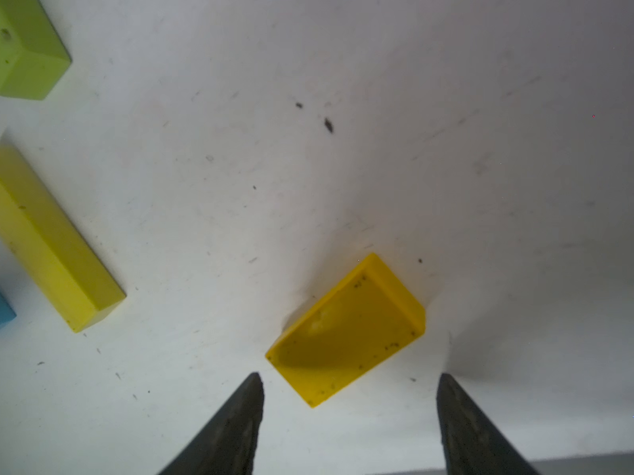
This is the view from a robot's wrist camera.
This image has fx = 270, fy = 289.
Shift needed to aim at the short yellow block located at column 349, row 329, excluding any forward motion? right 0 cm, up 2 cm
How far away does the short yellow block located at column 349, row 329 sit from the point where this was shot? 9 cm
